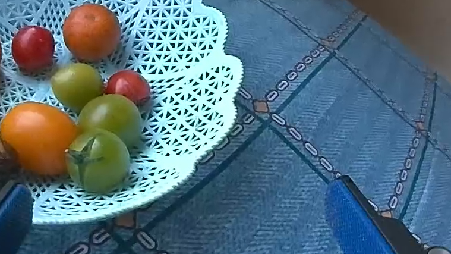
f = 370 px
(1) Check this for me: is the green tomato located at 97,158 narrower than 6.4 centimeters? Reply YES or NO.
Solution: YES
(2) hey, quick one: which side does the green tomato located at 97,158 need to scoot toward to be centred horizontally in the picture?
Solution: right
